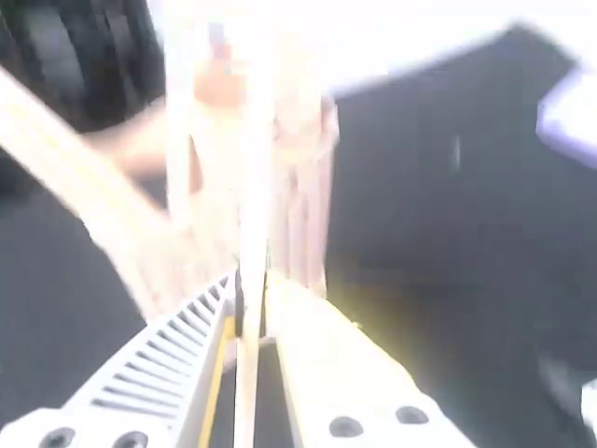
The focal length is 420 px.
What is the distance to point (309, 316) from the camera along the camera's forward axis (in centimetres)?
10.2

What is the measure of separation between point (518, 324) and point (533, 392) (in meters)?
0.061

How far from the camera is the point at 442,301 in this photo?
0.386 meters

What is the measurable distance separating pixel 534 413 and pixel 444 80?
0.356 m

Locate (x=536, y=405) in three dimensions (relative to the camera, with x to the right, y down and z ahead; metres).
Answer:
(0.186, 0.139, 0.317)

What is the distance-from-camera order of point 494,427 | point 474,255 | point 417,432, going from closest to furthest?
1. point 417,432
2. point 494,427
3. point 474,255

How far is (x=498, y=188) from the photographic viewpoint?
45.3cm

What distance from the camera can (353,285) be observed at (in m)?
0.398

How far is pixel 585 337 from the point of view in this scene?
13.96 inches

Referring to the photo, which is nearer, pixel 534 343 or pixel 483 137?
pixel 534 343

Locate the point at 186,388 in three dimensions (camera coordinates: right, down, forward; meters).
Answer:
(-0.019, 0.032, 0.081)

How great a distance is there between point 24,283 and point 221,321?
40.2 centimetres

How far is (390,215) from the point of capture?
0.459m

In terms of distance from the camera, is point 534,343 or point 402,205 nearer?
point 534,343

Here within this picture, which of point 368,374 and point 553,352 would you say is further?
point 553,352

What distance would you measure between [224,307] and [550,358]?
0.341 m

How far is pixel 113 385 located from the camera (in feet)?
0.263

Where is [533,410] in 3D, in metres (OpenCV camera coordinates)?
(0.181, 0.142, 0.314)

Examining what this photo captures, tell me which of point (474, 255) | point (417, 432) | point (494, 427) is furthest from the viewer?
point (474, 255)

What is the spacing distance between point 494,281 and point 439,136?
6.96 inches

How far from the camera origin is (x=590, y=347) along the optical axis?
0.348 m

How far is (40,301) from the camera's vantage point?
403mm

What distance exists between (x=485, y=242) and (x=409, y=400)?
0.390 meters
